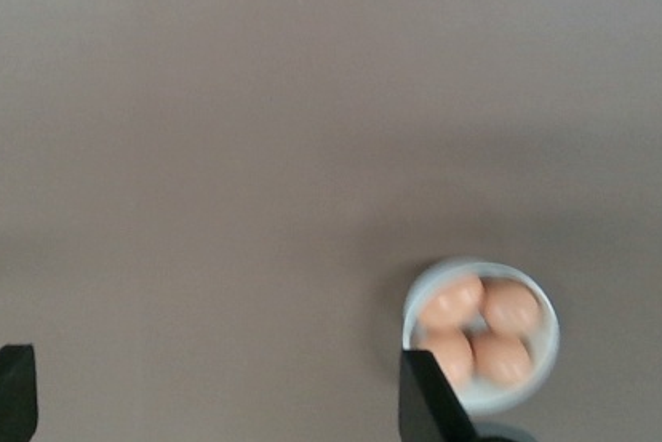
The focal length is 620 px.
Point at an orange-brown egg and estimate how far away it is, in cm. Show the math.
Pixel: (504, 362)
Opposite edges: (475, 359), (531, 359)
Apparent size = 531 - 475 = 56 px
Physical size: about 4.3 cm
Distance = focal length * physical size / apparent size = 620 * 4.3 / 56 = 47.6 cm
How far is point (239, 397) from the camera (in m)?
0.526
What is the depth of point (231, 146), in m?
0.484
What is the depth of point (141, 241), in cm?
49.7
